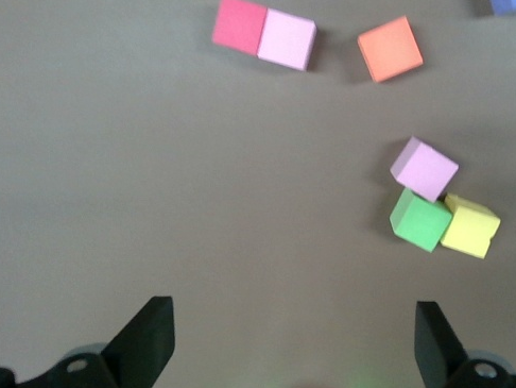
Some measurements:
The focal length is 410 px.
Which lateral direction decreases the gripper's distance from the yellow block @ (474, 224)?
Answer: right
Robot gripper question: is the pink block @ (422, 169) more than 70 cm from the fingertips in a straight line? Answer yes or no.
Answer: no
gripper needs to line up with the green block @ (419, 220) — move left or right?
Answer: right
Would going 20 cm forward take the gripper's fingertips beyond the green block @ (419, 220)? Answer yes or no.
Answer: no
